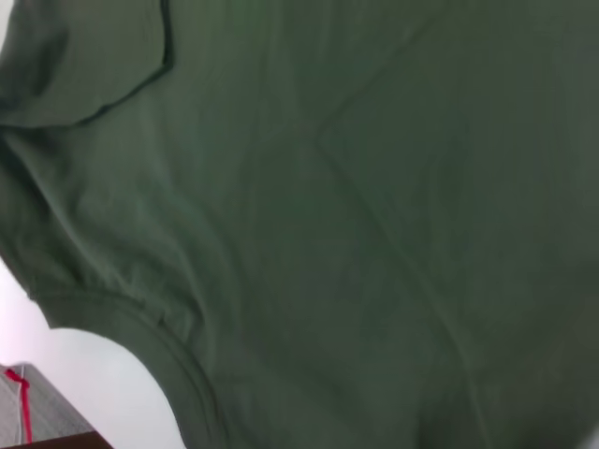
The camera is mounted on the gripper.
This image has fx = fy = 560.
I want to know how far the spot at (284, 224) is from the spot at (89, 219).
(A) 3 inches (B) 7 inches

B

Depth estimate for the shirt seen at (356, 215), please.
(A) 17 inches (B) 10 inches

B

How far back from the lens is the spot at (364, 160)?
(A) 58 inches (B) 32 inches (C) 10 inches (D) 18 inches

C

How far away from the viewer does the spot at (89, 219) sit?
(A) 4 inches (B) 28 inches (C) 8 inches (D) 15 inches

D

